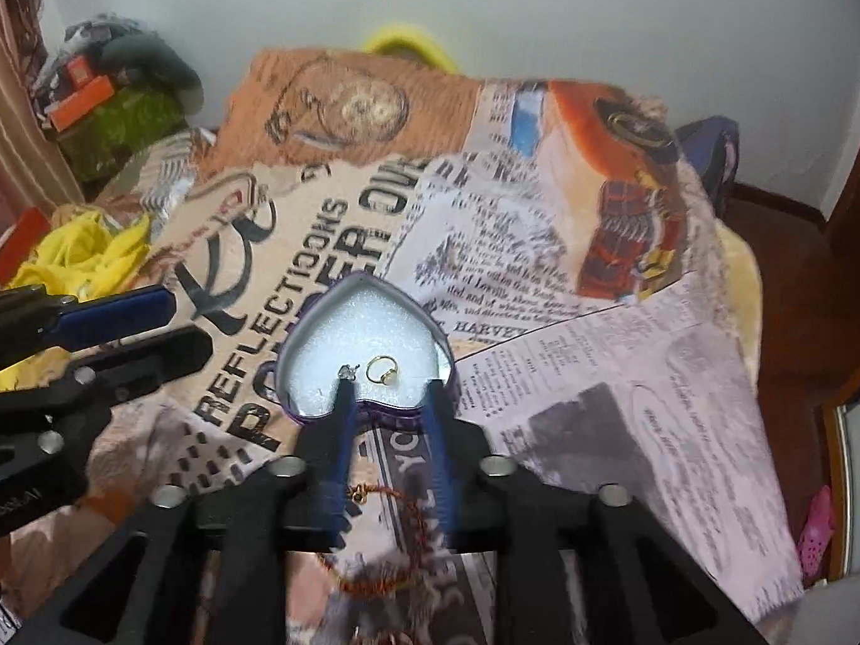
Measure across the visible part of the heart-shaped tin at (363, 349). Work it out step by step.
Real size ≈ 9.9 cm
Edge pixels: (283, 345), (452, 355)
Size in pixels = √((452 − 283)² + (355 − 345)²) = 169 px
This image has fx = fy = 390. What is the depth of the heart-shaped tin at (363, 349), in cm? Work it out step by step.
Distance = focal length × real size / size in pixels = 390 × 9.9 / 169 = 22.8 cm
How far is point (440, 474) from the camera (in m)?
0.08
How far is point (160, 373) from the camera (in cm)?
10.9
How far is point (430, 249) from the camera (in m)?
0.29
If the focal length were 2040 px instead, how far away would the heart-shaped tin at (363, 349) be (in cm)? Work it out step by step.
Distance = focal length × real size / size in pixels = 2040 × 9.9 / 169 = 119.5 cm
